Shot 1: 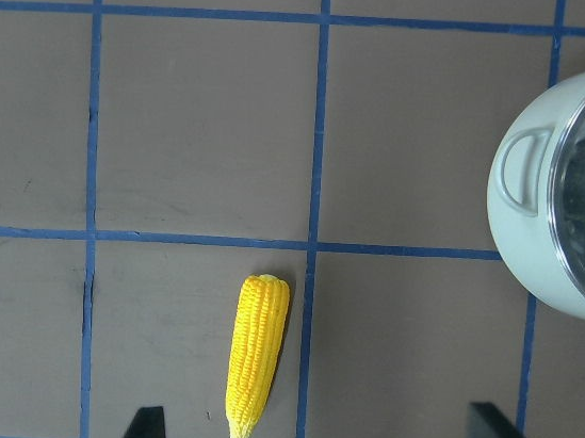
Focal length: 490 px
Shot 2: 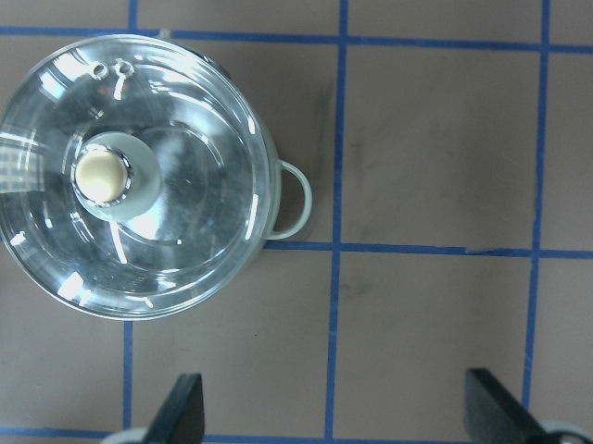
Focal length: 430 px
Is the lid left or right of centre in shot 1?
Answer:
Right.
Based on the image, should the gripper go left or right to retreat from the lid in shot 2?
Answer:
Right.
